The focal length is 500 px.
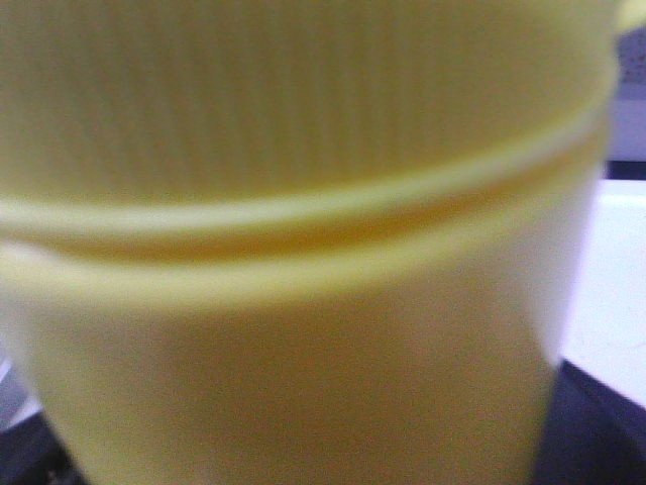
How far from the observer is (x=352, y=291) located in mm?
244

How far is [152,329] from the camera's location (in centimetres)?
23.6

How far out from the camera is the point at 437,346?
0.676 ft

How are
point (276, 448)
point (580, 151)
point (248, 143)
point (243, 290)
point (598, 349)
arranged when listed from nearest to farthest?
point (276, 448) < point (598, 349) < point (243, 290) < point (580, 151) < point (248, 143)

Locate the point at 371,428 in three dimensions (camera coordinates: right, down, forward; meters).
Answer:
(0.015, 0.058, 0.147)

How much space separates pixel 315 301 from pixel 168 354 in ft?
0.244

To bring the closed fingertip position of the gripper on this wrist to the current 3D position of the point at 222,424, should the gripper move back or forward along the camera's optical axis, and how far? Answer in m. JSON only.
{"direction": "forward", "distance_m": 0.022}

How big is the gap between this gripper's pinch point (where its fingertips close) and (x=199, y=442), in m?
0.039

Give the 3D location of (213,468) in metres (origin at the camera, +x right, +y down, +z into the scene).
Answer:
(-0.023, 0.052, 0.109)

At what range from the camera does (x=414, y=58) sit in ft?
0.985

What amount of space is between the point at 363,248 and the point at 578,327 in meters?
0.112

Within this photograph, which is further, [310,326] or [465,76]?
[465,76]

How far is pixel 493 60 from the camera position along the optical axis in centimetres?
29.3

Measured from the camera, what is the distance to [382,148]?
0.314 metres

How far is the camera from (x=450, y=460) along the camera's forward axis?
0.420 ft

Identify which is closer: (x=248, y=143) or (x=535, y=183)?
(x=535, y=183)

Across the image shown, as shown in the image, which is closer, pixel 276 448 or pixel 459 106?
pixel 276 448

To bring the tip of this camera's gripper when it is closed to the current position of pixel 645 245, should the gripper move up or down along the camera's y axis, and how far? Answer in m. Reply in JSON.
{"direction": "up", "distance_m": 0.025}

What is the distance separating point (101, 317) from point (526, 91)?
0.265 meters

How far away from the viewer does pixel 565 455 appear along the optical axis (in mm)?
85

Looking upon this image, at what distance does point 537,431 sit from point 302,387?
80mm

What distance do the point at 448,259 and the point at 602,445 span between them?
19.0 cm

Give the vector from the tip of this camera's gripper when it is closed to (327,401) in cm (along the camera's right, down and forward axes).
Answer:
(-0.1, 2.2, 4.2)

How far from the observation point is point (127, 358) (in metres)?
0.099

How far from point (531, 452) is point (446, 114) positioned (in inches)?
9.26

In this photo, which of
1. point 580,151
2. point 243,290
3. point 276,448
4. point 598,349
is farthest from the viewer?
point 580,151

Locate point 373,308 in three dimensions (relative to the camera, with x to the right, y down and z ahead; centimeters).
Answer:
(2.5, 3.6, 23.0)
